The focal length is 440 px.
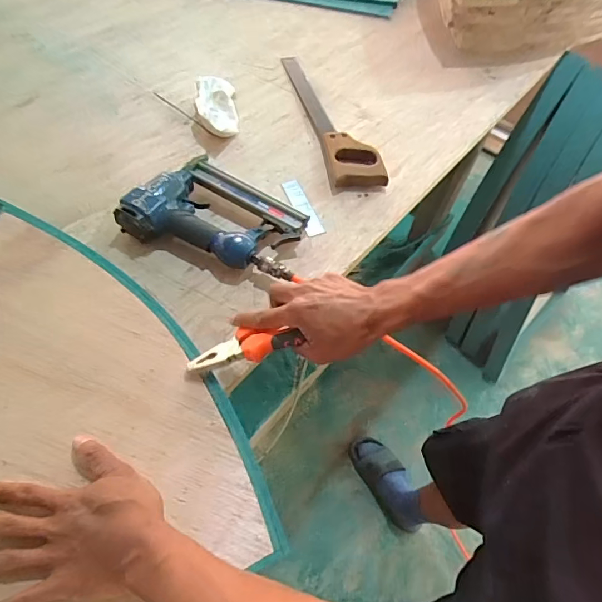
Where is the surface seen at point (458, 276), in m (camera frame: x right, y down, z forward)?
(0.143, -0.022, 0.402)

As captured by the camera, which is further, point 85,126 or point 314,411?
point 314,411

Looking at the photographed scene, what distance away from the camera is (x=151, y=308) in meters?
0.52

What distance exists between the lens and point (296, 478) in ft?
3.99

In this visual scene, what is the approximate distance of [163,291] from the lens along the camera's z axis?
59.8cm

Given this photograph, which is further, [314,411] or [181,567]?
[314,411]

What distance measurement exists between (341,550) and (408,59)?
1.18 m

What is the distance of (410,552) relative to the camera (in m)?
1.17

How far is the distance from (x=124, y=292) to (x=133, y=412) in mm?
148

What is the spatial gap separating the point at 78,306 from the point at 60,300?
2.2cm

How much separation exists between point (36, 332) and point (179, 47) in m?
0.68

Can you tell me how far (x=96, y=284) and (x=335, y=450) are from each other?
942 mm

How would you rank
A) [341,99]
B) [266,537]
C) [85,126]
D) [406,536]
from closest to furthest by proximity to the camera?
[266,537] < [85,126] < [341,99] < [406,536]

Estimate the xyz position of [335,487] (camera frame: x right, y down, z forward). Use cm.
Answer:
(9.5, 51.6, 122.5)

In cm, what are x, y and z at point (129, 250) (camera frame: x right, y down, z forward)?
(-24.1, -7.1, 62.6)

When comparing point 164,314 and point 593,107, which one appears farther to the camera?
point 593,107

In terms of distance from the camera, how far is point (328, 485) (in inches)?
48.19

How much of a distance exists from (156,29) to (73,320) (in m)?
0.71

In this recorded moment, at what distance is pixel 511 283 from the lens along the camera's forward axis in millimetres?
391

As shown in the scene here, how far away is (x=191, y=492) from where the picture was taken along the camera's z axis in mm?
425

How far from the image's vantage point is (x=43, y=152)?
0.71 m

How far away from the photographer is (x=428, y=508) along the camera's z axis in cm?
99.9

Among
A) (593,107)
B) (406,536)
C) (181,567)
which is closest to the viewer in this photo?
(181,567)
